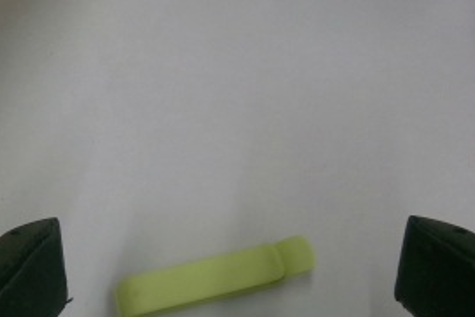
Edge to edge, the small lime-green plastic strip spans 0.5 inches.
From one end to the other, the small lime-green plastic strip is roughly 2.9 inches.
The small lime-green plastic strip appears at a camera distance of 5.2 inches.
